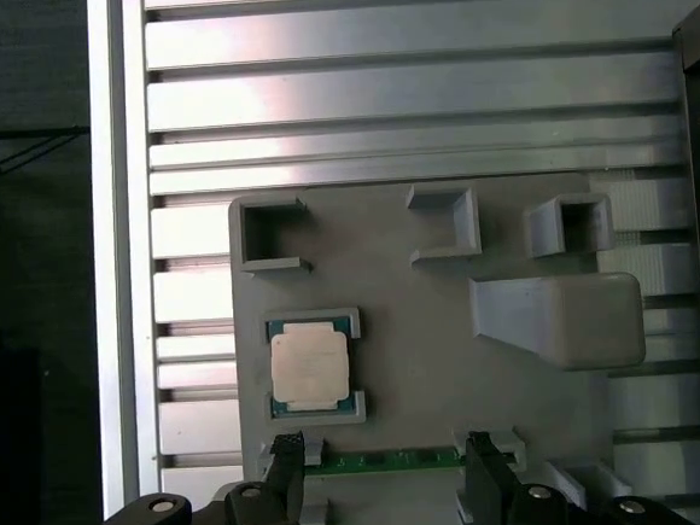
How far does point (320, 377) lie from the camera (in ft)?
0.879

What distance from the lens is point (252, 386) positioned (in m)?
0.283

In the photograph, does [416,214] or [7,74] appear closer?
[416,214]

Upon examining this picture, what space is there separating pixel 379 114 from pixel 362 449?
0.203m

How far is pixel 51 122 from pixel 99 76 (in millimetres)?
1086

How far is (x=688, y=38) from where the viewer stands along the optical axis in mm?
270

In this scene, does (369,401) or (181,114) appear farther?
(181,114)

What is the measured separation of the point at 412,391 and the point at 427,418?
0.059 feet

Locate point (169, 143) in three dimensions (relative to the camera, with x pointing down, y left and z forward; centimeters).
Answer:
(-7.6, 11.4, 30.4)

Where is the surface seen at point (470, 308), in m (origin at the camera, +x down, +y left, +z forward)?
(0.027, -0.071, 0.282)

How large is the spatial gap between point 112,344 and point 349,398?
5.92 inches

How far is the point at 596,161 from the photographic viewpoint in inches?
11.47

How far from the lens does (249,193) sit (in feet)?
0.979

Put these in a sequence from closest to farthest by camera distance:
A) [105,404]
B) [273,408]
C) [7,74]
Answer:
[273,408] → [105,404] → [7,74]

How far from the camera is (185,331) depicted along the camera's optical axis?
29.6 centimetres

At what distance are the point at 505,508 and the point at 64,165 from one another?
1.333m

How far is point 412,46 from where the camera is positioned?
0.298 meters

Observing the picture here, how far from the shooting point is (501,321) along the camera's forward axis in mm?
222

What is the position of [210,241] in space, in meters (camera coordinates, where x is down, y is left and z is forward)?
(-0.013, 0.086, 0.297)

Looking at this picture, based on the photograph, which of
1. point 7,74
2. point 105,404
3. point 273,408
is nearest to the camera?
point 273,408

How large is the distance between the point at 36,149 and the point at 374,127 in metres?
1.085

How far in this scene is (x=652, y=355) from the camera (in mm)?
285

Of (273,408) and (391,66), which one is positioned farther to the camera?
(391,66)
